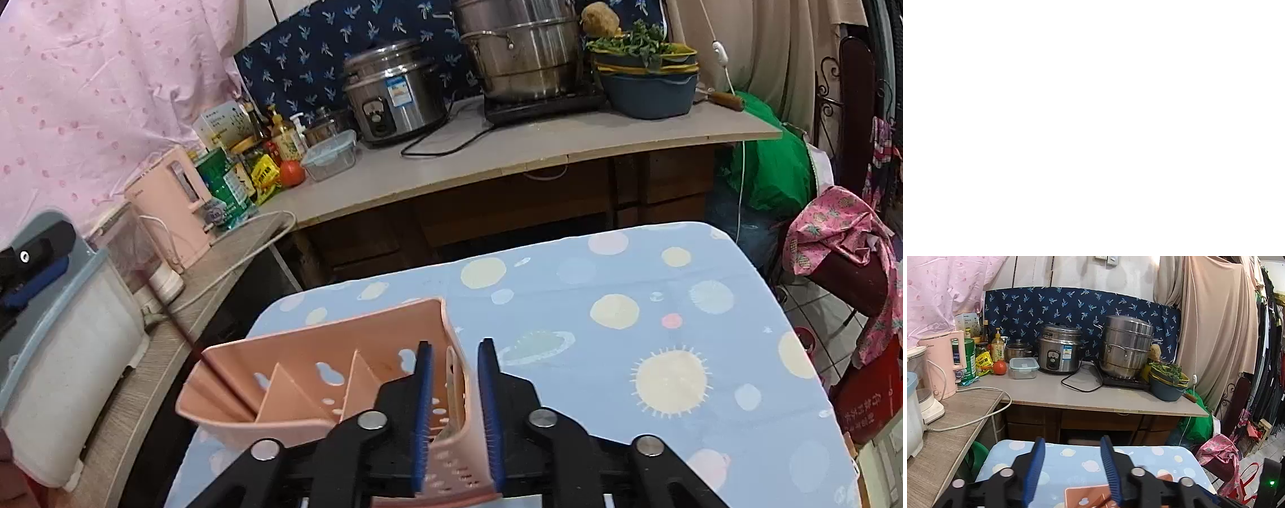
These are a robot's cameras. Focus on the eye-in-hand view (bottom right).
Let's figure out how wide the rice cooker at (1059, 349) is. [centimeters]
23.7
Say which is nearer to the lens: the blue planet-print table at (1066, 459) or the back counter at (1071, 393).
blue planet-print table
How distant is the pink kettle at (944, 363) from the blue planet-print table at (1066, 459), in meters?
0.539
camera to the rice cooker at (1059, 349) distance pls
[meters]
0.855
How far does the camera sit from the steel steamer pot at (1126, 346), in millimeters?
765
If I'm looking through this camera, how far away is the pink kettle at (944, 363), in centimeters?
47.9
